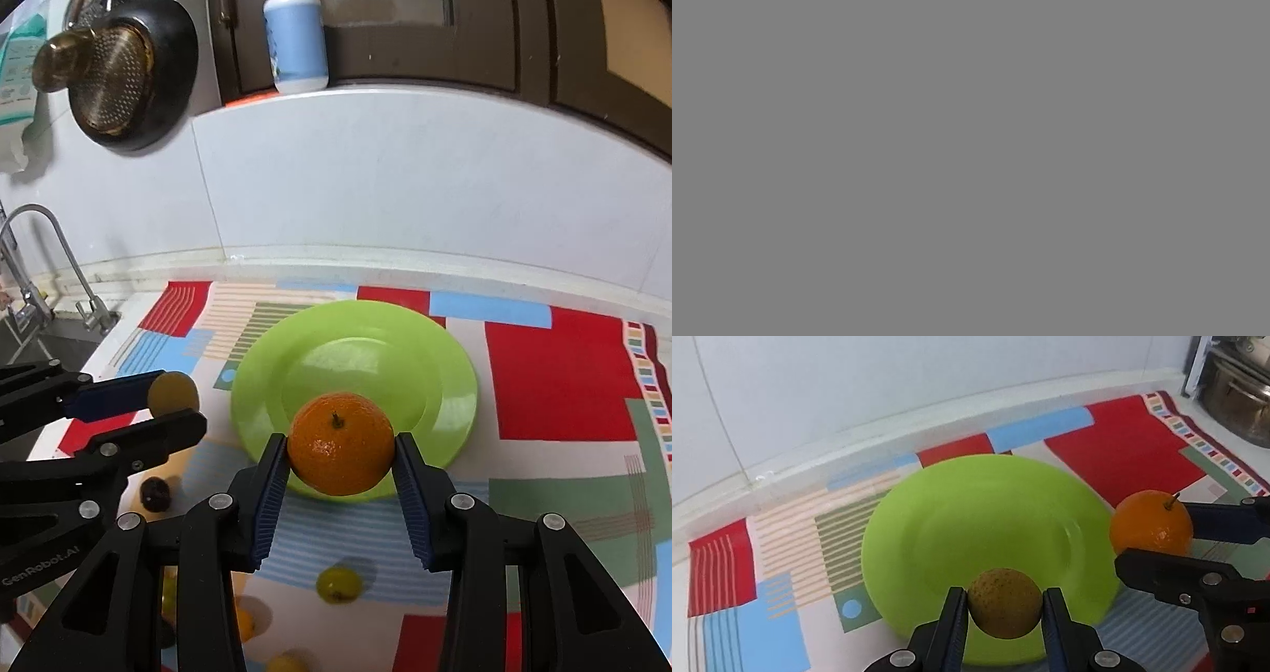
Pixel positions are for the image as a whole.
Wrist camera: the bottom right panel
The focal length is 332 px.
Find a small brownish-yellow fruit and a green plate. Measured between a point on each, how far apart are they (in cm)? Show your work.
Small brownish-yellow fruit: at (1004, 603), depth ≈ 10.4 cm
Green plate: at (955, 525), depth ≈ 29.6 cm
Gap in the image plane ≈ 4.8 cm
Depth gap = 29.6 - 10.4 = 19.2 cm
Straight-line distance = √(gap in the image plane² + depth gap²) = √(4.8² + 19.2²) = 19.8 cm
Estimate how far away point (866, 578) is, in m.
0.234
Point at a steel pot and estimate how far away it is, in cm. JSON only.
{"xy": [1247, 409], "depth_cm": 42.9}
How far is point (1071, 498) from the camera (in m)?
0.312
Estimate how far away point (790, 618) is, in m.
0.222
